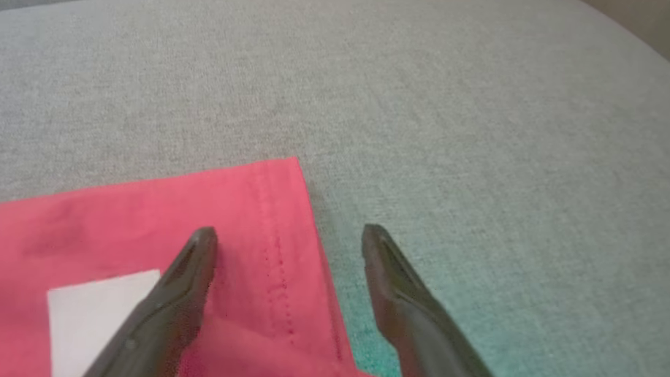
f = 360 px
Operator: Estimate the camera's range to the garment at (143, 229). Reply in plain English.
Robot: The garment at (143, 229) appears at a camera distance of 11.3 centimetres.
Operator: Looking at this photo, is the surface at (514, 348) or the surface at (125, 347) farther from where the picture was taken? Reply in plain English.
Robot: Comparing how far the surface at (514, 348) and the surface at (125, 347) are from the camera, the farther is the surface at (514, 348).
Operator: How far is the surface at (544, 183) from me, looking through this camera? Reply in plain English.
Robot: The distance between the lens and the surface at (544, 183) is 16.4 centimetres.
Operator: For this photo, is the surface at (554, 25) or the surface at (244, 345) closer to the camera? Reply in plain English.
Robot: The surface at (554, 25) and the surface at (244, 345) differ in depth, and the closer of them is the surface at (244, 345).
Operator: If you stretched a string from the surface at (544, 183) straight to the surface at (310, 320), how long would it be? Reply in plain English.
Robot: The estimated distance from the surface at (310, 320) to the surface at (544, 183) is 11.9 centimetres.
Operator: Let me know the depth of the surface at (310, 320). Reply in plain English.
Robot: Relative to the camera, the surface at (310, 320) sits at a depth of 10.3 centimetres.
